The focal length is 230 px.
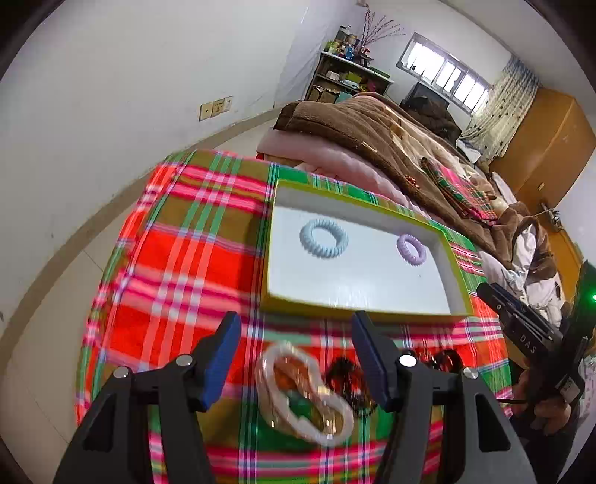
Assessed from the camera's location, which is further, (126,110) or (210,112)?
(210,112)

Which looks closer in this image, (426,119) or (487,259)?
(487,259)

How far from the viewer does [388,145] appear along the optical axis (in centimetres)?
54.6

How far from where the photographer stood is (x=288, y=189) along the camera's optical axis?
0.266m

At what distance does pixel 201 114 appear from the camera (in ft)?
2.923

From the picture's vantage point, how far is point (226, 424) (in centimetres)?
13.1

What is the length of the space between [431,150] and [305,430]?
47.31 inches

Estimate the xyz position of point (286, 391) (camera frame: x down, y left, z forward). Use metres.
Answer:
(0.108, 0.006, 0.160)

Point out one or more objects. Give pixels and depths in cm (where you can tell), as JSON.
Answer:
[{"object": "purple coil ring", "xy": [411, 250]}, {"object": "light blue coil ring", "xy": [323, 238]}, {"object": "plaid cloth", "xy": [179, 261], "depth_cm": 19.0}, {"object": "white wall", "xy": [112, 93]}]

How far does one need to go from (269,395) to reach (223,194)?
0.219 m

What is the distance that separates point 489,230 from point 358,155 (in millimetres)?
720

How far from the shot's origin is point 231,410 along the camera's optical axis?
0.139 m

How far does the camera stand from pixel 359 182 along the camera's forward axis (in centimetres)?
47.7

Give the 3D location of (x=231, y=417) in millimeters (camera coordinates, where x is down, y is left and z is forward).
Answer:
(120, 47, 135)

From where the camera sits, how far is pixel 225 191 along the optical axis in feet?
0.858

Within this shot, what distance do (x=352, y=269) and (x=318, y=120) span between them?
377 mm

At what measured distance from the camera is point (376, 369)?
7.5cm

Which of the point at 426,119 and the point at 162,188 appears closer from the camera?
the point at 162,188
